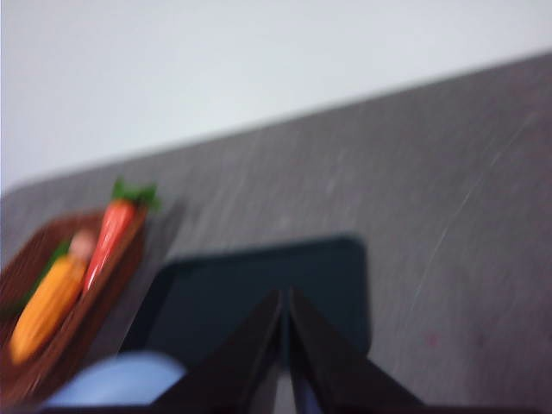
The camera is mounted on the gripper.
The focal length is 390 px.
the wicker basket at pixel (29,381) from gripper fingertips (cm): 35
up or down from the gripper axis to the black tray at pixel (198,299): down
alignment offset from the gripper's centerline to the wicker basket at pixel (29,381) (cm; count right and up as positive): (-23, -20)
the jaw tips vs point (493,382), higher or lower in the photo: higher
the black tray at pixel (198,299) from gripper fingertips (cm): 35
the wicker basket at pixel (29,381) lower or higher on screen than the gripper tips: lower
